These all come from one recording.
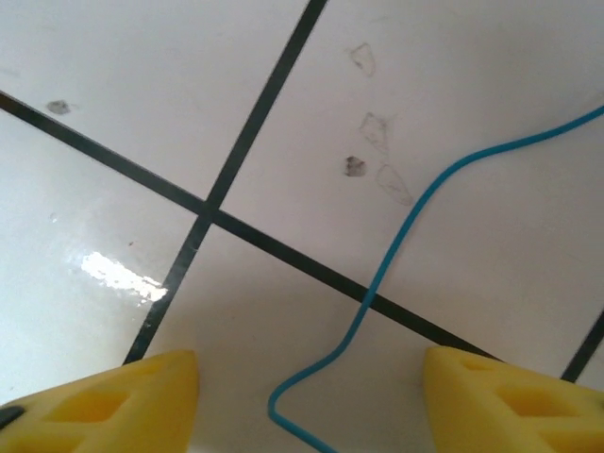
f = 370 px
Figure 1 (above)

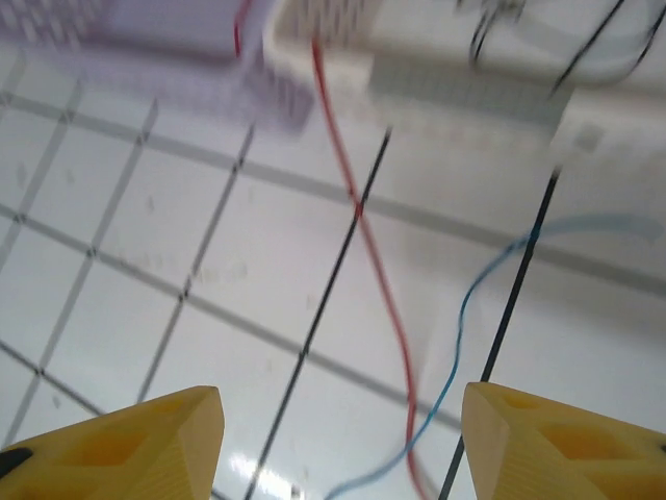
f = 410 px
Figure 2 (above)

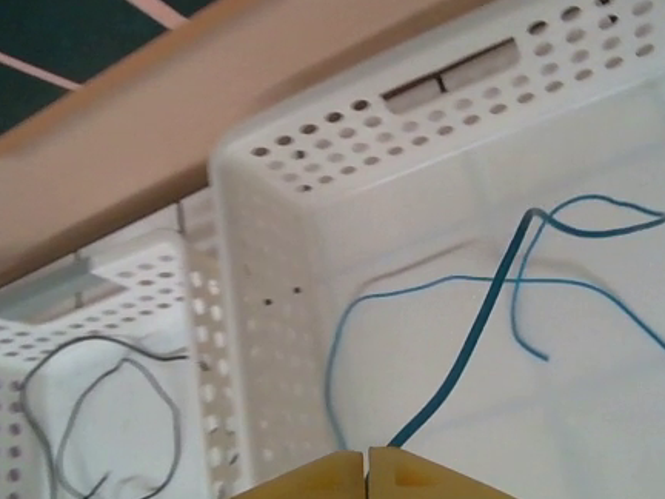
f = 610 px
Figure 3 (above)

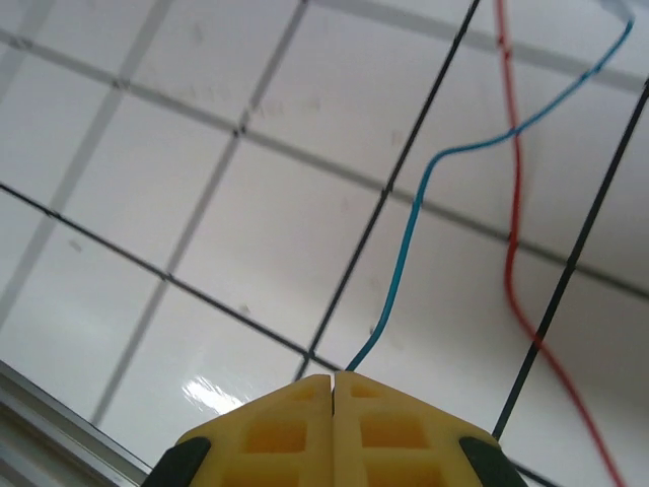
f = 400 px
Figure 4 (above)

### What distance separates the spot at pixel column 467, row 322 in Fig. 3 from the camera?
31.2 cm

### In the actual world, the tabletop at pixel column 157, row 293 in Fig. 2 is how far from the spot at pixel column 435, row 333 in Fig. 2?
19.6 cm

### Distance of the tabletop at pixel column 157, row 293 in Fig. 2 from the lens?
29.5 cm

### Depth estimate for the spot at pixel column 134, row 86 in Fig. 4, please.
27.1 cm

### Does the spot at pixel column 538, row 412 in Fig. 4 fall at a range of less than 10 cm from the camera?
no

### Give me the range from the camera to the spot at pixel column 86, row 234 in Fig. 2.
33.1 cm

